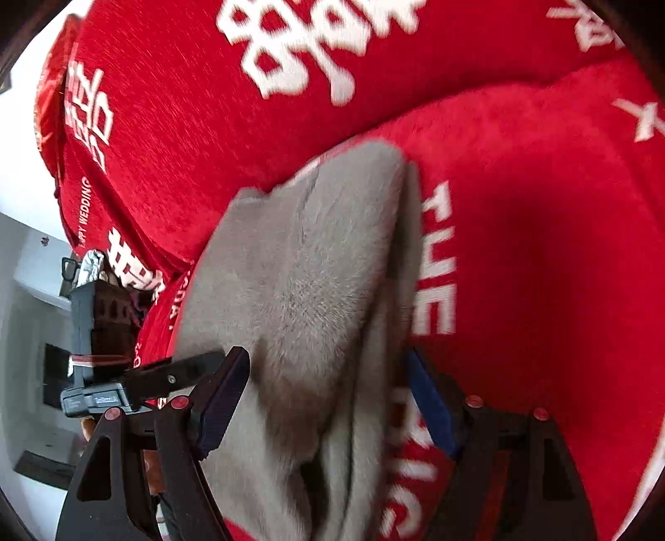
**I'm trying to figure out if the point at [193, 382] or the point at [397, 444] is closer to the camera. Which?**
the point at [397, 444]

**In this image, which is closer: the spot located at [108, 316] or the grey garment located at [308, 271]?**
the grey garment

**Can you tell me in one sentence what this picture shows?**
A black two-fingered gripper reaches toward a folded, fuzzy grey cloth item lying on red fabric with white lettering and characters, with another gripper device visible on the left.

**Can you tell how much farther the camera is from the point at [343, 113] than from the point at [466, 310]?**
10.7 cm

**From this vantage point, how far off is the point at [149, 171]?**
30.3 cm

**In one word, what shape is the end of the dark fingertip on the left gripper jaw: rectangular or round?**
Rectangular

